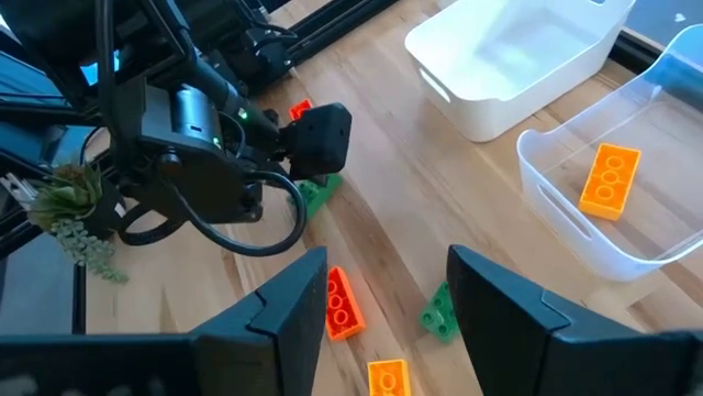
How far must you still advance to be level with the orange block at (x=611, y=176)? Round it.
21 cm
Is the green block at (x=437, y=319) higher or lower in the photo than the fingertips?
lower
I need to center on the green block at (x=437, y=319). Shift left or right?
right
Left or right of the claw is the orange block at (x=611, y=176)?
right
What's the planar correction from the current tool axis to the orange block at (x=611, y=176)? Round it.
22 cm to the right and 4 cm down
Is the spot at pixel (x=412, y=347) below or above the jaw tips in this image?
below
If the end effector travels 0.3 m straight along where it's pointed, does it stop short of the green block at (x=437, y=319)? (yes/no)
no
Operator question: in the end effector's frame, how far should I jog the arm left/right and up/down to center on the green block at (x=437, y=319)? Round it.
6 cm to the right and 15 cm down
